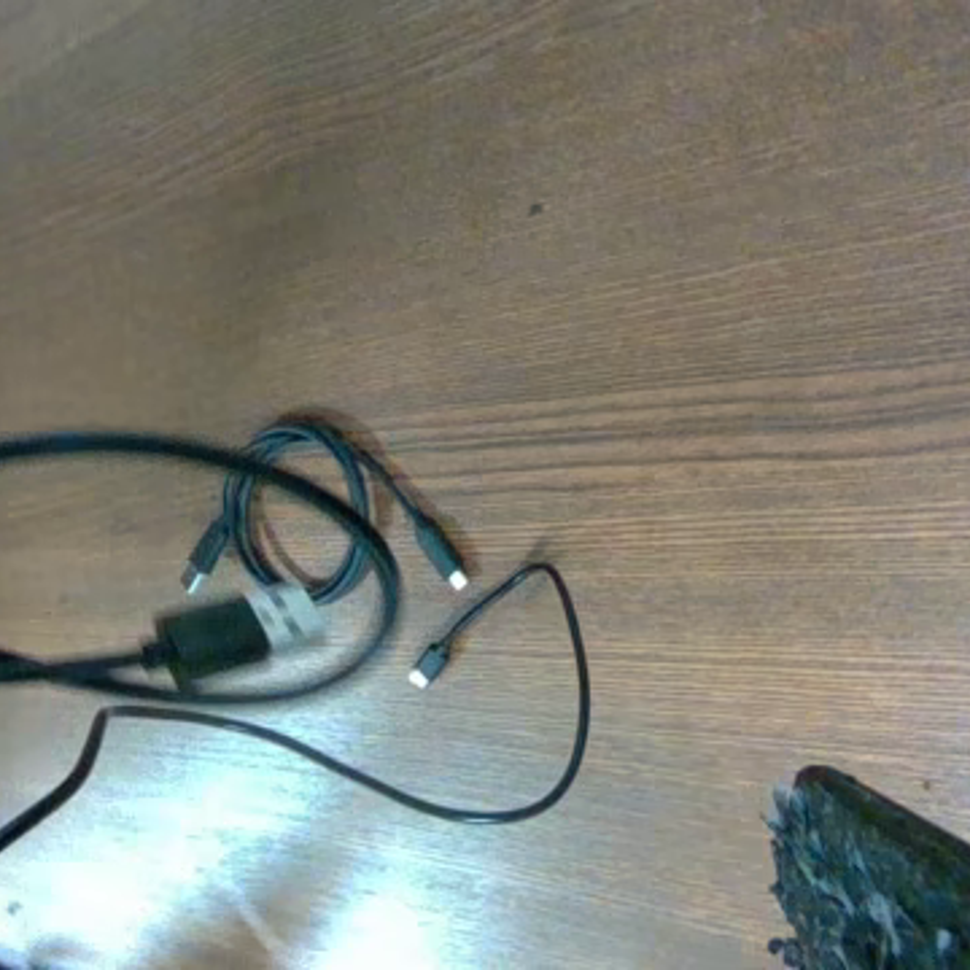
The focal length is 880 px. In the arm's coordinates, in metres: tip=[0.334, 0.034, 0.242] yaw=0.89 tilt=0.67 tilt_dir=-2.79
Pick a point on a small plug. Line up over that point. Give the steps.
Small plug: at (435, 658)
Going straight down, the gripper lands at: (799, 524)
Offset right in the image ≈ -0.146 m
Offset up in the image ≈ -0.074 m
Image right, in the arm's axes = (cos(yaw), sin(yaw)) = (cos(0.89), sin(0.89)) = (0.629, 0.777)
Image up, in the arm's axes = (-sin(yaw), cos(yaw)) = (-0.777, 0.629)
Move = offset right × image right + offset up × image up = -0.146 × (0.629, 0.777) + (-0.074) × (-0.777, 0.629) = (-0.034, -0.160) m
Target = tip + move = (0.334, 0.034) + (-0.034, -0.160) = (0.300, -0.126) m
Distance to move = √((-0.034)² + (-0.160)²) = 0.164 m
Already lined up (within 0.02 m)? 0.164 ≥ 0.02, so no
